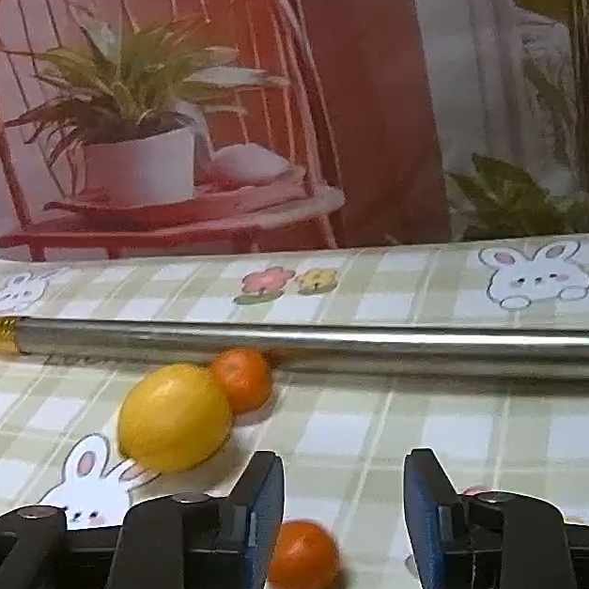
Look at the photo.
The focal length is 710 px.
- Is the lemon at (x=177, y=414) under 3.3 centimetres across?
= No
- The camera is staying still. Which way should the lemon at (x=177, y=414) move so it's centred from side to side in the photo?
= right
